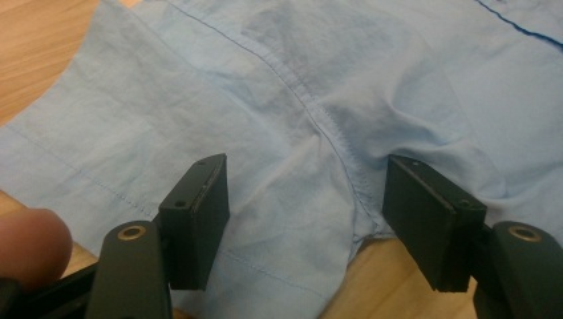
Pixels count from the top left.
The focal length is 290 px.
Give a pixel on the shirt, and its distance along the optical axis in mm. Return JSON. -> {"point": [299, 100], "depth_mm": 120}
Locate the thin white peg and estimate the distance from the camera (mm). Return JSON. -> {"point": null, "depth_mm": null}
